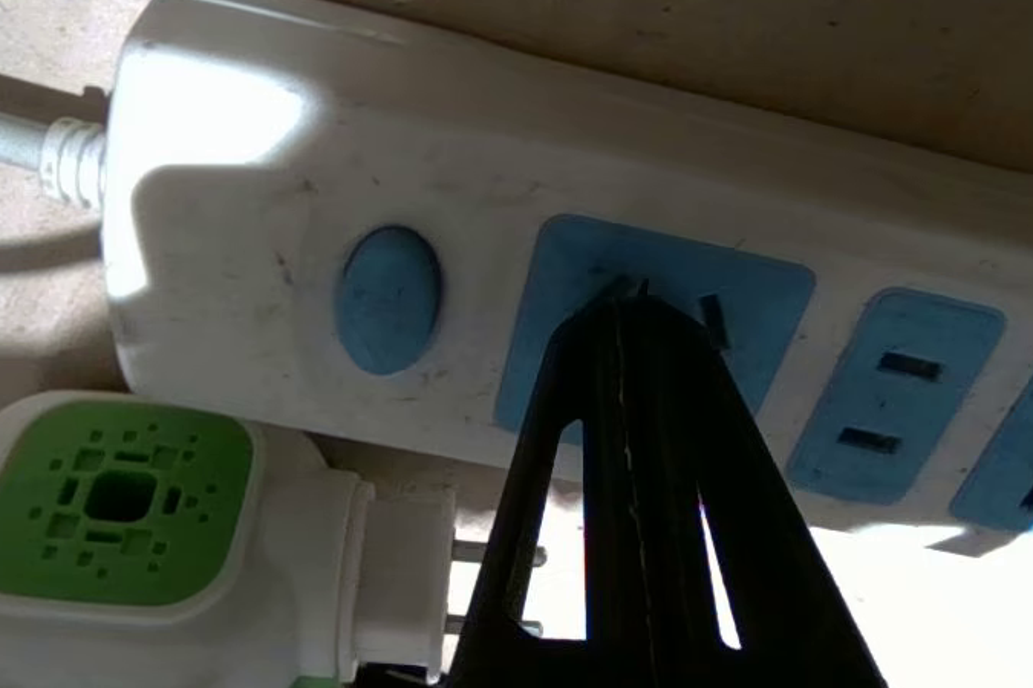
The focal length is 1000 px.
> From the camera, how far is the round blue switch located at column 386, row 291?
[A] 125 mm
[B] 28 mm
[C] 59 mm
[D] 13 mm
A
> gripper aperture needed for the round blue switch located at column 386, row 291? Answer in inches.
0.5 in
